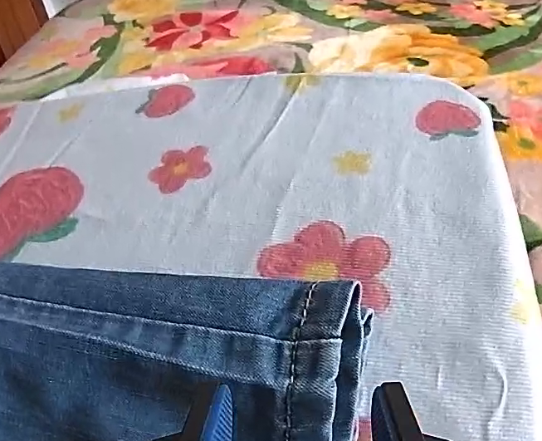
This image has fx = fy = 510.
Query: Find the pants and give the pixel.
Result: 12,384
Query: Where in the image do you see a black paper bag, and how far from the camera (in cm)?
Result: I'd need a view that shows the black paper bag, and this one doesn't.
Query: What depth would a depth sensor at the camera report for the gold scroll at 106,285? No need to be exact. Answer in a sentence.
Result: The camera can't see the gold scroll from here.
Query: the spot at pixel 428,286 vs the spot at pixel 303,99, which is further away
Answer in a sentence.
Result: The spot at pixel 303,99 is further.
